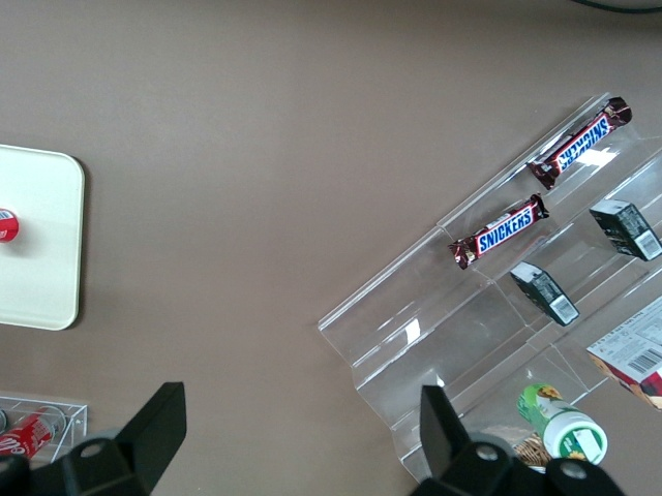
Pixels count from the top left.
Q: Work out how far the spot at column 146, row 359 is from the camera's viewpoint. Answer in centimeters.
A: 62.2 cm.
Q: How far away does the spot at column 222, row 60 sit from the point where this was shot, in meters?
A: 0.562 m.
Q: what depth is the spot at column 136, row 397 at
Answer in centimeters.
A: 64.3 cm.
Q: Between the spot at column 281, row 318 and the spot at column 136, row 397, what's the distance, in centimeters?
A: 26.6 cm.
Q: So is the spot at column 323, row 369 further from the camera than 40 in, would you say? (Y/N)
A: N.
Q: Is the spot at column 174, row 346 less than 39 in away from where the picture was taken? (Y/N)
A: Y.
